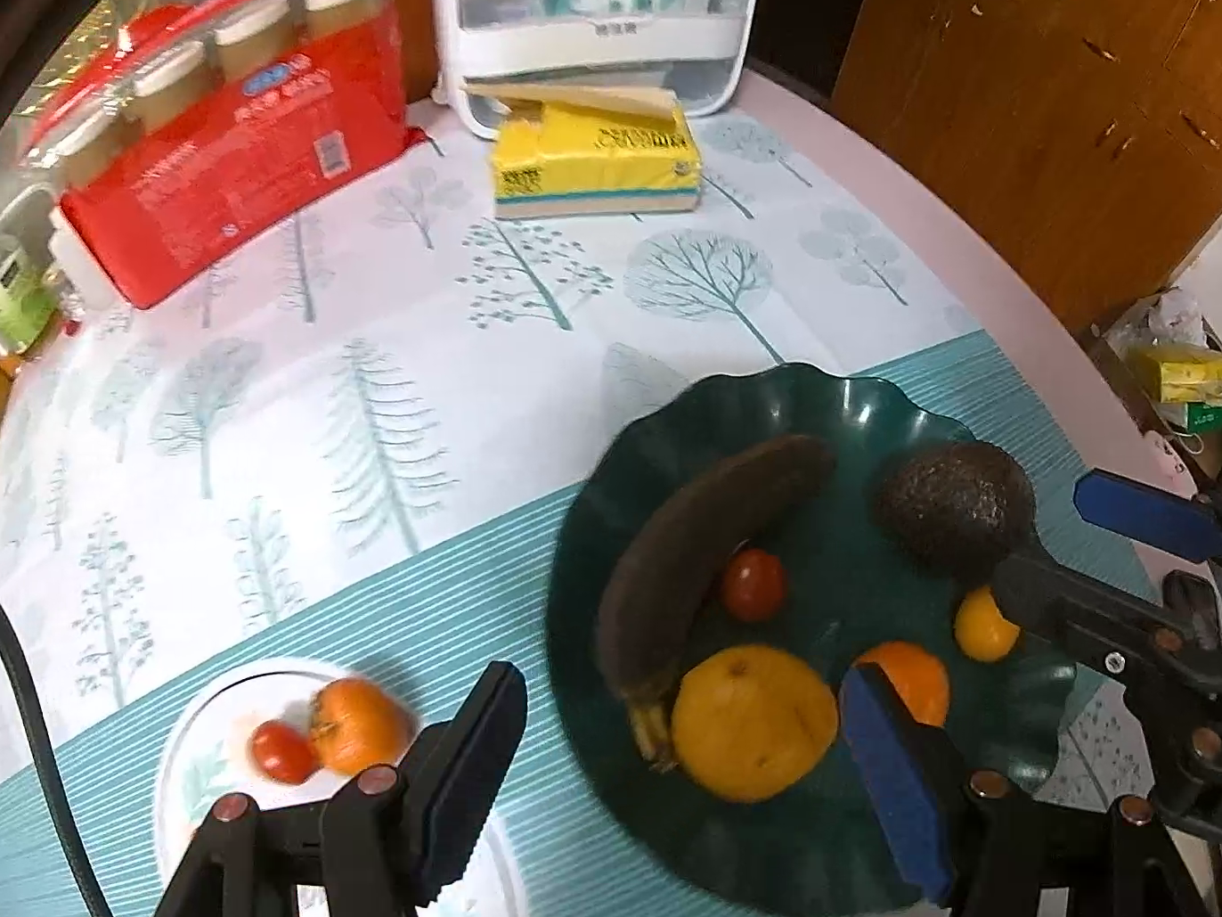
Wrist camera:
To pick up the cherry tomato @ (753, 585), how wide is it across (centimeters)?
2.5 cm.
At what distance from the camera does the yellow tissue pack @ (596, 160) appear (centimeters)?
27.9 cm.
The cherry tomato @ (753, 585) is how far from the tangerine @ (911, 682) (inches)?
2.7 in.
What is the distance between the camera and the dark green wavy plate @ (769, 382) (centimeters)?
24.7 cm.
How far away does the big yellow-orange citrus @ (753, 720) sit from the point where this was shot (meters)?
0.160 m.
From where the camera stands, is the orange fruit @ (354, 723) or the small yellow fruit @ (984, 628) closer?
The orange fruit.
